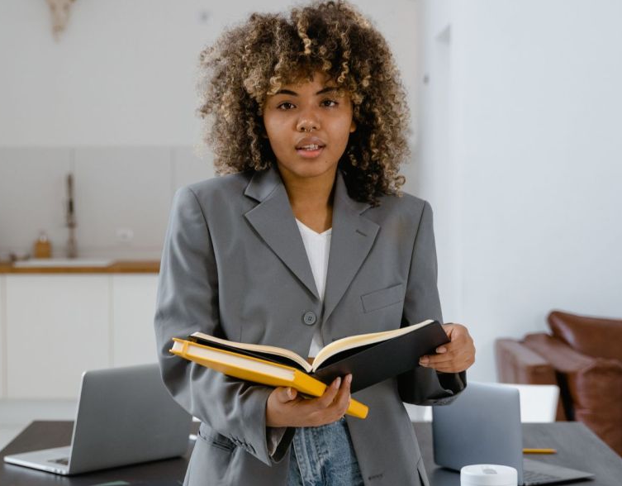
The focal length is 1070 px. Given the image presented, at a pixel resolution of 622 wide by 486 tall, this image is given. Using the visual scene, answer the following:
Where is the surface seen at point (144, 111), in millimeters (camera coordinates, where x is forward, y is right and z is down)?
(6252, -978, -776)

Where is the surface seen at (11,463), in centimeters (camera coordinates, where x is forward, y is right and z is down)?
(223, -64, 47)

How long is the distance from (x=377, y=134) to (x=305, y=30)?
195 millimetres

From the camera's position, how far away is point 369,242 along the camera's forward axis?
1.52 meters

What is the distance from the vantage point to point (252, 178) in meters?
1.57

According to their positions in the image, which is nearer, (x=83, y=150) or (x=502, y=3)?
(x=502, y=3)

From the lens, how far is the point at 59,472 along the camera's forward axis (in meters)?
2.15

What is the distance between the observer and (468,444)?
2.20 m

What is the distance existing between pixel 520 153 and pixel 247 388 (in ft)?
11.6

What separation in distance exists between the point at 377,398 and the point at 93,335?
14.3 feet

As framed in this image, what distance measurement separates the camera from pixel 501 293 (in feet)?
15.7

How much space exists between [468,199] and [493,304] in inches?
18.9

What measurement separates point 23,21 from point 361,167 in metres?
5.00

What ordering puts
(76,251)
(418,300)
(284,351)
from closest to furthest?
(284,351) < (418,300) < (76,251)

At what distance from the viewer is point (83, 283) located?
5.63 m

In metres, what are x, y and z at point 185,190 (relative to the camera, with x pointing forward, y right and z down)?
(1.53, -0.18, -0.08)

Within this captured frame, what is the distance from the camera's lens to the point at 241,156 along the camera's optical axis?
1.62 meters

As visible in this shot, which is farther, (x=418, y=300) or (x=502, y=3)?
(x=502, y=3)

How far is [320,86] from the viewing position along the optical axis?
1545 millimetres

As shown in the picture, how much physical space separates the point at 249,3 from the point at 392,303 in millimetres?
5004

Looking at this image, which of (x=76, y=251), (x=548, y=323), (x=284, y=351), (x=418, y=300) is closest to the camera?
(x=284, y=351)

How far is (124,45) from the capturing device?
6.23m
